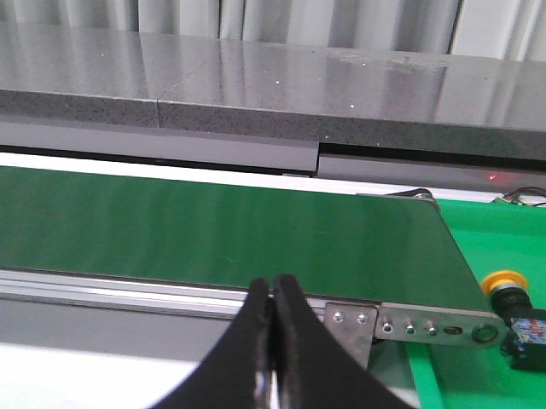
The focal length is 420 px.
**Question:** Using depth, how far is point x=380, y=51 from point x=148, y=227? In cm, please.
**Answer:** 89.2

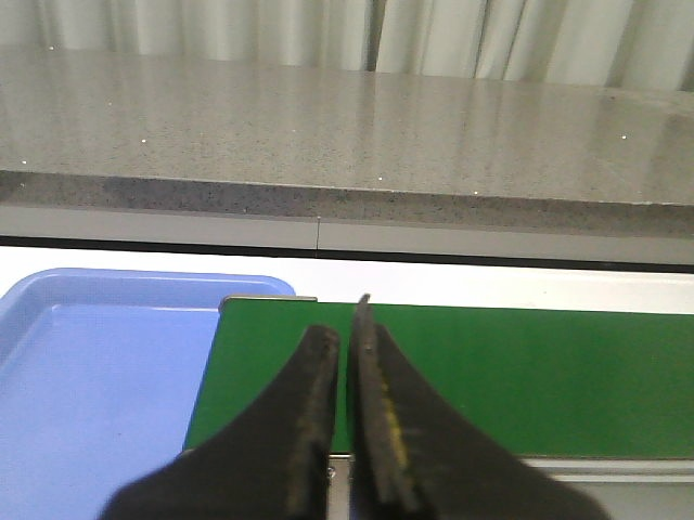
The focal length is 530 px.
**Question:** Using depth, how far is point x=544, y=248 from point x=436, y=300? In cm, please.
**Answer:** 16.0

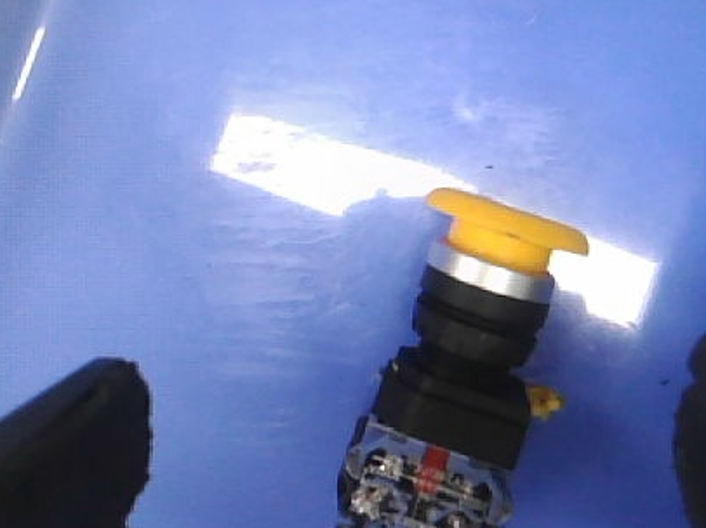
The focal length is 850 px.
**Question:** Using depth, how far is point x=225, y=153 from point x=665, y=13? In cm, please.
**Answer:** 11.6

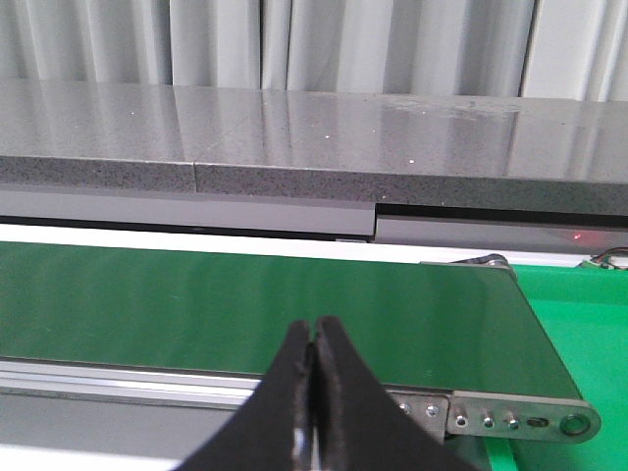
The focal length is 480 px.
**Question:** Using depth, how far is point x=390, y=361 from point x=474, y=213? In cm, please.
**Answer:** 34.5

